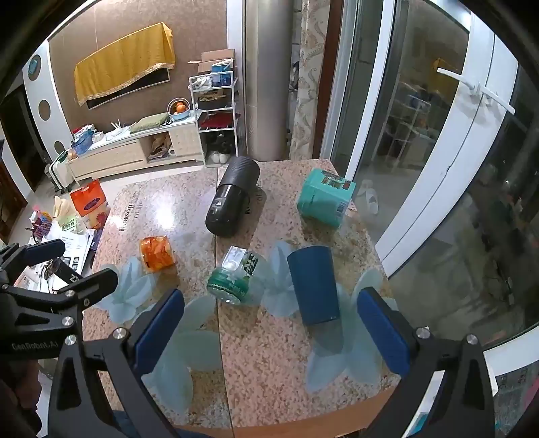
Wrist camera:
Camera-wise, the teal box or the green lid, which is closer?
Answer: the green lid
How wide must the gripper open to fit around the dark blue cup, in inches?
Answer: 2.6 inches
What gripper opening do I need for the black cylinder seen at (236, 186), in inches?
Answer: 2.7 inches
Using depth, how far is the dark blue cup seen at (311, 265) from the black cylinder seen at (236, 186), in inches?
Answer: 8.5 inches
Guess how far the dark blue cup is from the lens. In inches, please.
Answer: 12.4 inches
